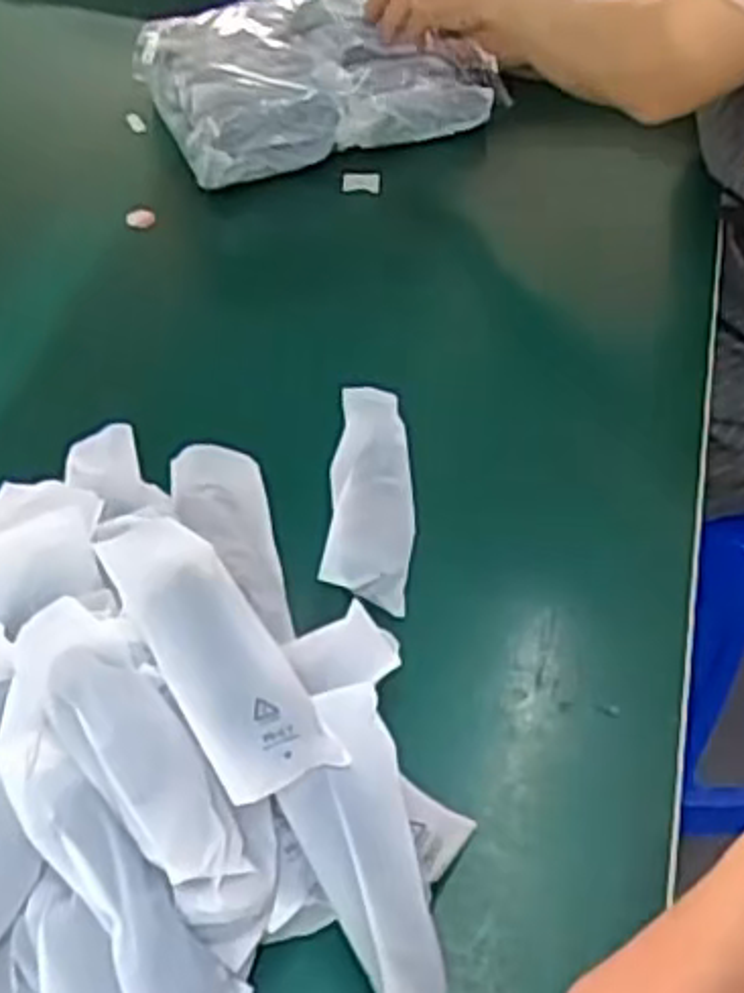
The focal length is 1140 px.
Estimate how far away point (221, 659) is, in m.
0.529
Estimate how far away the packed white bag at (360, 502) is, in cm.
69.6
